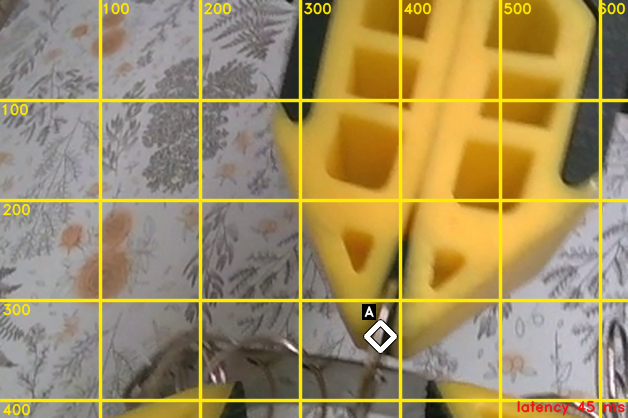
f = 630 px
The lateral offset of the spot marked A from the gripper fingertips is 0.7 centimeters right.
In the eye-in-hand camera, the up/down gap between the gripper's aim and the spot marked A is 1.1 centimeters up.
